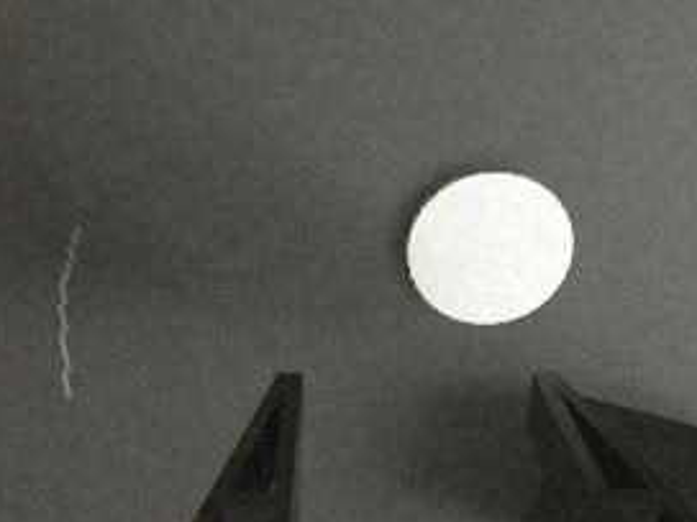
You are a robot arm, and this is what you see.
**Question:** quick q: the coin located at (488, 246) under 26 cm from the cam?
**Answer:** yes

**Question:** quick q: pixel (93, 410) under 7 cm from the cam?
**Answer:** no

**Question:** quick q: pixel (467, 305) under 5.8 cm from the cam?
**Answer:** no

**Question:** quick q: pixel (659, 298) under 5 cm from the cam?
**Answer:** no

